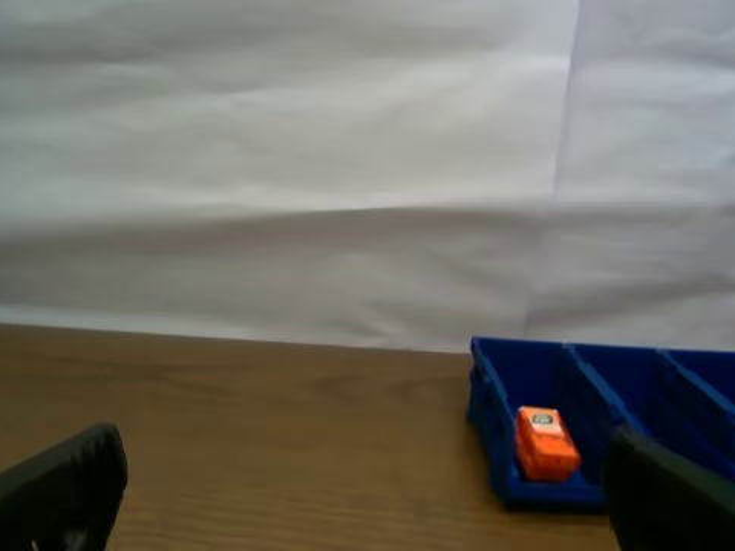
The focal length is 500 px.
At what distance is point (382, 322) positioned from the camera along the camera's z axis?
2.092ft

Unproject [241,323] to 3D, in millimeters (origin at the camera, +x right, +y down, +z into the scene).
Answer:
(-164, 63, 643)

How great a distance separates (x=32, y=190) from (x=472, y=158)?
532mm

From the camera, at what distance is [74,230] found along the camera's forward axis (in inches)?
23.75

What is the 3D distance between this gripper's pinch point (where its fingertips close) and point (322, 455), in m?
0.37

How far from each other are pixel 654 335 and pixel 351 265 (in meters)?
0.40

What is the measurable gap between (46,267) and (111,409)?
0.826ft

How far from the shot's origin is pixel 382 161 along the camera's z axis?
0.58 metres

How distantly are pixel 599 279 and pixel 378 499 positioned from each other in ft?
1.30

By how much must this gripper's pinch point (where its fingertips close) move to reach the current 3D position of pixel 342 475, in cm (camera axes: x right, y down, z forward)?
(-1.9, 13.6, 32.8)

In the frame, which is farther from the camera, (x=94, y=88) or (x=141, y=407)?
(x=94, y=88)

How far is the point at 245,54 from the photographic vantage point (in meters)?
0.55

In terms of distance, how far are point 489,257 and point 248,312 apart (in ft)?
1.02

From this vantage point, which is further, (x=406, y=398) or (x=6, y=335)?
(x=6, y=335)

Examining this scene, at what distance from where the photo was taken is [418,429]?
497 mm

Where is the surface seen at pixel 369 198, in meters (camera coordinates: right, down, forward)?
(0.003, -0.092, 0.592)

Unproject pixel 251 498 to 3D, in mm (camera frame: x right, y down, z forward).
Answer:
(-92, 177, 391)

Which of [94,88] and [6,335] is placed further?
[6,335]

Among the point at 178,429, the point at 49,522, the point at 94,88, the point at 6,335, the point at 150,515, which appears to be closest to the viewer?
the point at 49,522

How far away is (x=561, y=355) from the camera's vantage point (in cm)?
50.5

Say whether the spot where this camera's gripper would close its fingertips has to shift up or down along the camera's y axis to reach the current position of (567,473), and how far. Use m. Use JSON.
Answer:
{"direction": "down", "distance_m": 0.125}

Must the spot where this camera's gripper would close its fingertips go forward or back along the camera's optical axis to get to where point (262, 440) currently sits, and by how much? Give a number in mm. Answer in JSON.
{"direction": "forward", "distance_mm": 365}

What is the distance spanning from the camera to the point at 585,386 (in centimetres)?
45.6

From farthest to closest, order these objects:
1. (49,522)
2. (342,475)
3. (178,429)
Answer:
(178,429)
(342,475)
(49,522)

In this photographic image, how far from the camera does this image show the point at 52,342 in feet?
1.98

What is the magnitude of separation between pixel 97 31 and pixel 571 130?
0.55m

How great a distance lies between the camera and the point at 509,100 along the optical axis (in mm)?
562
